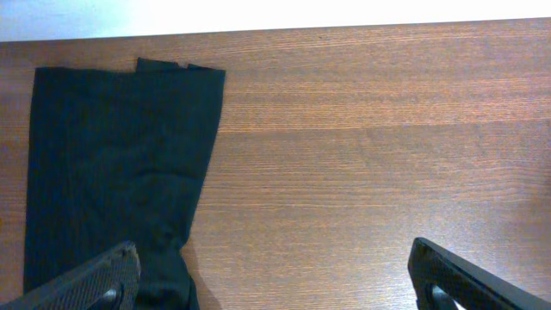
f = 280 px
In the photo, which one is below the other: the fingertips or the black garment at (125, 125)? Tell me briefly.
In the photo, the fingertips are below the black garment at (125, 125).
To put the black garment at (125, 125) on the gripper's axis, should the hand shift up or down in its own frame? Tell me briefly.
The gripper should go down.
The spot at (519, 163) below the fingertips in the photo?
No.
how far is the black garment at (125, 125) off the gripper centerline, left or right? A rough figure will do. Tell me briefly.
20 cm left.
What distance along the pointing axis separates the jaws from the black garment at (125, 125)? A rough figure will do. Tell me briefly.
29 cm from the fingertips.
